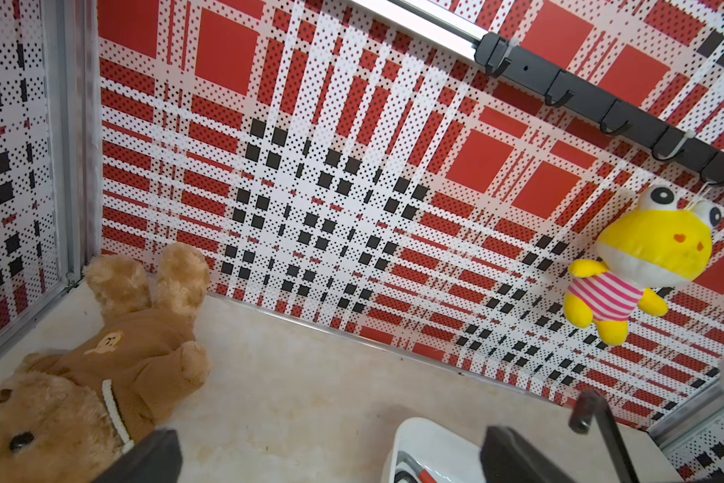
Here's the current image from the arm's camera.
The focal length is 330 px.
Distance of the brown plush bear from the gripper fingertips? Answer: 10.8 inches.
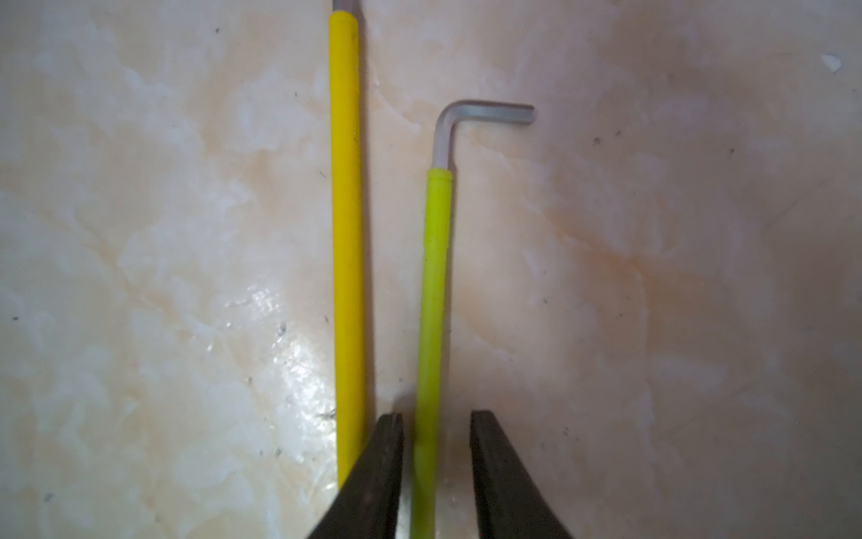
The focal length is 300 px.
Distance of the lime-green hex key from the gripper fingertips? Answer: 3.9 inches.
